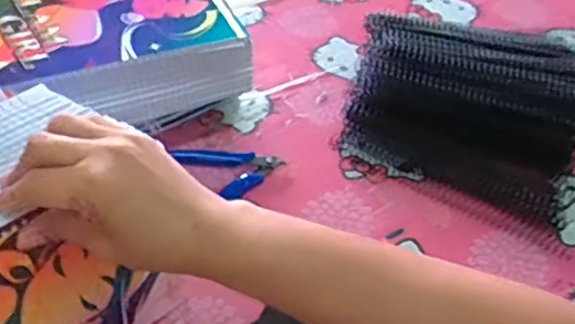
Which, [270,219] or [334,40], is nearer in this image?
[270,219]

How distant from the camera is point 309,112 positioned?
0.674 m

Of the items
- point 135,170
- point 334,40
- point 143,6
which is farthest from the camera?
point 334,40

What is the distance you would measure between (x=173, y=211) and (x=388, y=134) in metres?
0.332

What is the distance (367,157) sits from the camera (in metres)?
0.633

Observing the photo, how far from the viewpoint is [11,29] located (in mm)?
540

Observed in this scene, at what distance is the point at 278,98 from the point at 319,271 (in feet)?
1.146

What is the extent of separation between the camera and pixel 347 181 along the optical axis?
614 mm

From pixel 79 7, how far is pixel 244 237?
313 millimetres

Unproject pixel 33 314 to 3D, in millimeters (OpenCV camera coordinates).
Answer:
(-158, 95, 408)

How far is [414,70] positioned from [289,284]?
0.353 meters

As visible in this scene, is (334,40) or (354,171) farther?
(334,40)

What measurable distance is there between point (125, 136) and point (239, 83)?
249 millimetres

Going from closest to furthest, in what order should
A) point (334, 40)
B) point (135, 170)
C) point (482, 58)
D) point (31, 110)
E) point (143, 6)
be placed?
point (135, 170) < point (31, 110) < point (143, 6) < point (482, 58) < point (334, 40)

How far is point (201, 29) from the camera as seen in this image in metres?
0.564

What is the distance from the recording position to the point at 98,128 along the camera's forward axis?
36.7 centimetres

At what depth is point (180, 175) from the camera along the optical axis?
1.224 ft

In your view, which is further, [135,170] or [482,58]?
[482,58]

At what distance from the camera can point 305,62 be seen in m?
0.728

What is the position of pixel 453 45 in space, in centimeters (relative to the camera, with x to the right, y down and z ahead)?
(16.5, -11.6, 68.7)

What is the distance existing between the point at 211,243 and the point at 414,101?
1.114 ft

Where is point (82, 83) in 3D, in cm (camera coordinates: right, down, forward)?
(-15.9, -6.1, 51.5)

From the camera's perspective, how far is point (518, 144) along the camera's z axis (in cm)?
63.7
